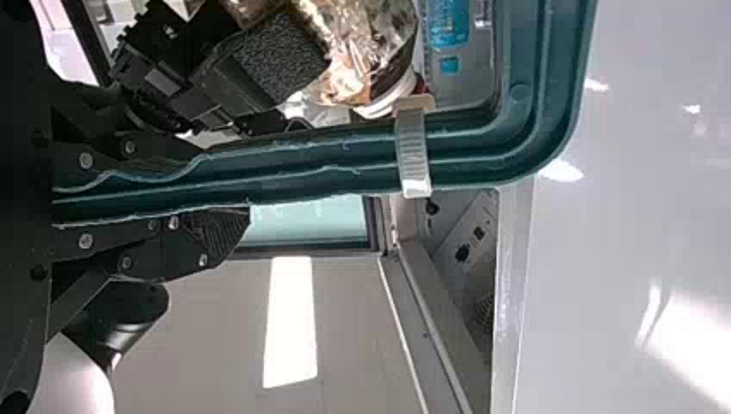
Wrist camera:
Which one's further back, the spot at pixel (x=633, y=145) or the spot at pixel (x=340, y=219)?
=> the spot at pixel (x=340, y=219)
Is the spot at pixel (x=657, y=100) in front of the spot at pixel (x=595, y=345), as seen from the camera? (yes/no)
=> yes
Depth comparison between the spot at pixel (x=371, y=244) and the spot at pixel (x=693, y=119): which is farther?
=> the spot at pixel (x=371, y=244)
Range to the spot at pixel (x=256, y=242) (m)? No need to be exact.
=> 0.96 m
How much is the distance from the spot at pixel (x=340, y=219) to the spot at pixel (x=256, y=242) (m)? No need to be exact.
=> 0.24 m
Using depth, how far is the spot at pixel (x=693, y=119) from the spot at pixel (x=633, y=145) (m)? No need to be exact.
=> 0.03 m
